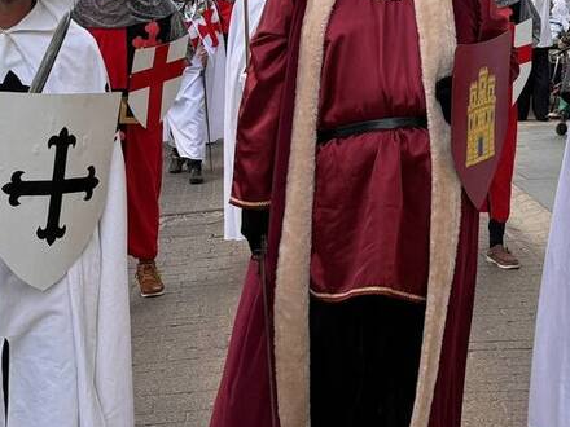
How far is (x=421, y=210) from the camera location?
3952mm

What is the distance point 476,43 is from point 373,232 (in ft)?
2.08

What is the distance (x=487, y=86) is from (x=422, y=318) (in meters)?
0.74

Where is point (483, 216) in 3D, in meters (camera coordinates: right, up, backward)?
(1.42, -0.02, -9.51)

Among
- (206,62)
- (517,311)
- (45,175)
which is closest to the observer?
(45,175)

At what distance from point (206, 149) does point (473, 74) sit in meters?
9.76

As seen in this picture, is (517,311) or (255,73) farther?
(517,311)

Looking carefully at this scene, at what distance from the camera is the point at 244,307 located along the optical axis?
13.7ft

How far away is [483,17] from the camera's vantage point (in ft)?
13.6

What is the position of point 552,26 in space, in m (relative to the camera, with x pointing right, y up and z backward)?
(3.53, 2.47, -17.41)

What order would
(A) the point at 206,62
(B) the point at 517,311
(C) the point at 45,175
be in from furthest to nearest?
1. (A) the point at 206,62
2. (B) the point at 517,311
3. (C) the point at 45,175

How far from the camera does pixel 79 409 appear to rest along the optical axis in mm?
3590

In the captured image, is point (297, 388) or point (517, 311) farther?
point (517, 311)

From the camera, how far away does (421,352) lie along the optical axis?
13.3 ft

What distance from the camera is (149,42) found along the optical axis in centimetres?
723

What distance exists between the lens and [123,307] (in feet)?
12.2

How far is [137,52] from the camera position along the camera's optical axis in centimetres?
687

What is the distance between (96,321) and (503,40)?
1457 mm

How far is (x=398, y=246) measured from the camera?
392 centimetres

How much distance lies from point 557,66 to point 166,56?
11.1 m

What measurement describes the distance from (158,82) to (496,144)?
3281 mm

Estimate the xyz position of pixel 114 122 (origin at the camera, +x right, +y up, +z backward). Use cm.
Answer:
(-46, 25, -368)
